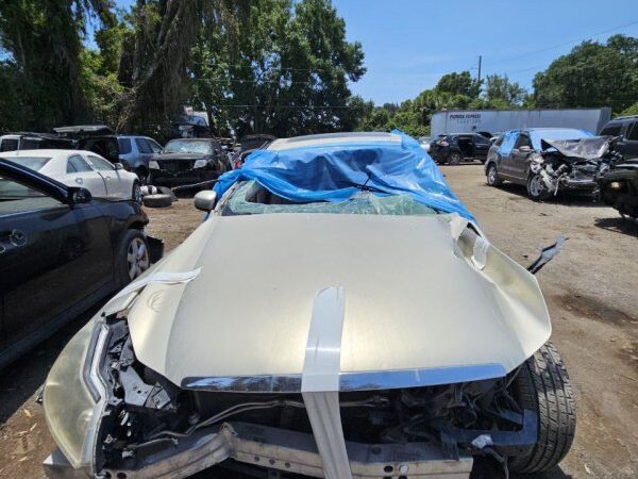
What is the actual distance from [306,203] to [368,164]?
0.76m

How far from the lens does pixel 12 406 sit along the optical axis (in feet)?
9.52

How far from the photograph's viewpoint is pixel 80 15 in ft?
61.4

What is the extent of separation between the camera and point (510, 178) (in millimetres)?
11664

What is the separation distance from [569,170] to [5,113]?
1839cm

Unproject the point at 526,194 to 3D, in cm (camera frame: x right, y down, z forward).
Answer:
(557, -121, 1152)

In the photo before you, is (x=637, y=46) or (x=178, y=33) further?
(x=637, y=46)

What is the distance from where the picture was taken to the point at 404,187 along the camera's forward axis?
3479mm

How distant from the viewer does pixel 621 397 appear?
9.52ft

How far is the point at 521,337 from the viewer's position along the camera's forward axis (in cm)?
184

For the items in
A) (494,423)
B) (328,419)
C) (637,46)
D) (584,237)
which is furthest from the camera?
(637,46)

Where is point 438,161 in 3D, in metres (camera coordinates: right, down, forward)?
(6.14, -4.01, 22.09)

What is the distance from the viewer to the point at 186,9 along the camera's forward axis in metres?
20.2

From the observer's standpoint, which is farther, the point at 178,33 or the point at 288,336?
the point at 178,33

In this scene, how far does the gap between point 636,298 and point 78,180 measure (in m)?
8.36

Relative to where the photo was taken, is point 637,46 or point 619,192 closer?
point 619,192

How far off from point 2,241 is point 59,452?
68.5 inches

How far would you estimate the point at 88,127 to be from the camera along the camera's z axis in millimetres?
11383

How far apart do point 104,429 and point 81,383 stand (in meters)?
0.27

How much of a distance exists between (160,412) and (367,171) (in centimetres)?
258

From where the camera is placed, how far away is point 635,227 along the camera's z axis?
7711mm

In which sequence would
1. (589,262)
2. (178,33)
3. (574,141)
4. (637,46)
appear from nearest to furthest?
(589,262), (574,141), (178,33), (637,46)

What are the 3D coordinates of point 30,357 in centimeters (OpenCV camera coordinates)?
(-232, 94, 346)
